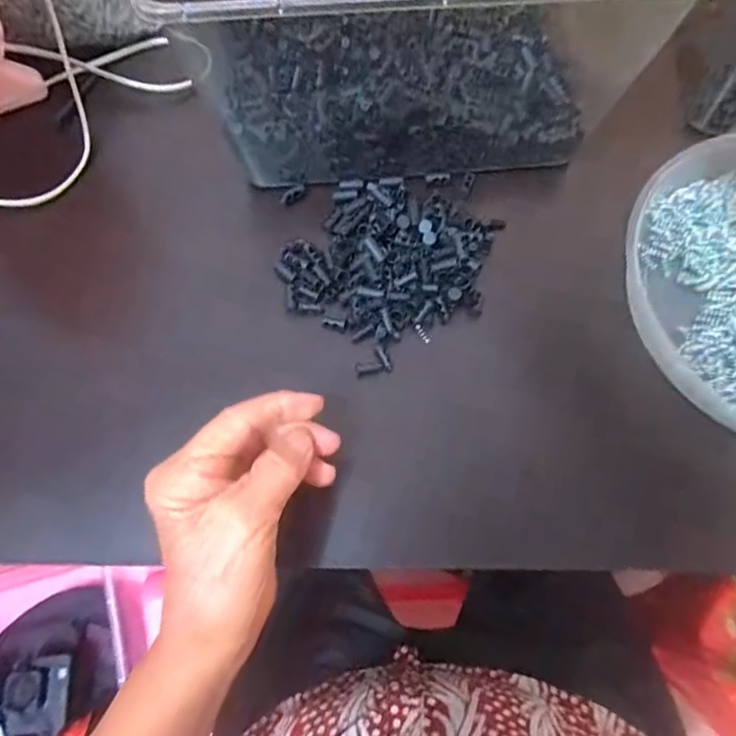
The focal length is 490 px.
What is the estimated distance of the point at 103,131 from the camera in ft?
1.37

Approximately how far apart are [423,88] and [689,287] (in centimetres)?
23.7

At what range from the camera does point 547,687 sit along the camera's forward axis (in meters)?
0.39

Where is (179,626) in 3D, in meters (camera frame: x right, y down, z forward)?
(-0.081, 0.111, 0.208)

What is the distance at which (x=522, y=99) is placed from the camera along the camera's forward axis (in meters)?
0.37

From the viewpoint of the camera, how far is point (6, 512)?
2.929ft

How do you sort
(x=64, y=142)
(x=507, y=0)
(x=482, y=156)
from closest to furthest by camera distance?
(x=507, y=0) < (x=482, y=156) < (x=64, y=142)

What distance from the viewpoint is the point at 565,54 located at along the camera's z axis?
0.39 m

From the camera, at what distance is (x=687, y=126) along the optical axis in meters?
0.39

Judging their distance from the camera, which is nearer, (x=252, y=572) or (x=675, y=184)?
(x=252, y=572)

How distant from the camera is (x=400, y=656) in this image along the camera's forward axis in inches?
16.39

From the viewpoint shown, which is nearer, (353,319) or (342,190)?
(353,319)

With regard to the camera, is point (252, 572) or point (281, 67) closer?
point (252, 572)

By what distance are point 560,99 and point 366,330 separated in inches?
9.23

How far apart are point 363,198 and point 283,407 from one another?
0.612 feet

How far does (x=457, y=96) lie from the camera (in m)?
0.36

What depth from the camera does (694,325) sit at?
326 millimetres

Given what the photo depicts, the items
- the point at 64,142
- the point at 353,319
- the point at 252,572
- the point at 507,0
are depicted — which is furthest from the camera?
the point at 64,142

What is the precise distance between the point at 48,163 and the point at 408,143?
283 mm

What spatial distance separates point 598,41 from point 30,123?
44.9 cm

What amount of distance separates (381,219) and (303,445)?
173 mm

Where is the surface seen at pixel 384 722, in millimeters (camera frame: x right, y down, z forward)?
(11, 227, 312)

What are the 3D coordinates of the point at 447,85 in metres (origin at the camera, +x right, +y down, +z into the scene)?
(0.059, -0.212, 0.365)
